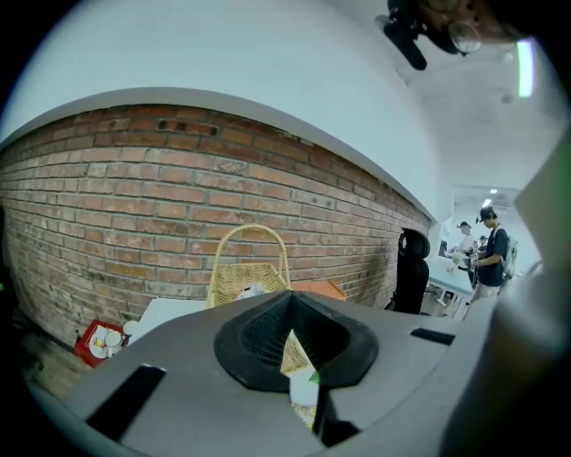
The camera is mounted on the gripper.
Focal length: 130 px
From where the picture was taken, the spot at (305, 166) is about 21.1 in away.
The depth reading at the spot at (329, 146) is 19.4 in.
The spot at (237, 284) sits 12.2 in from the camera.
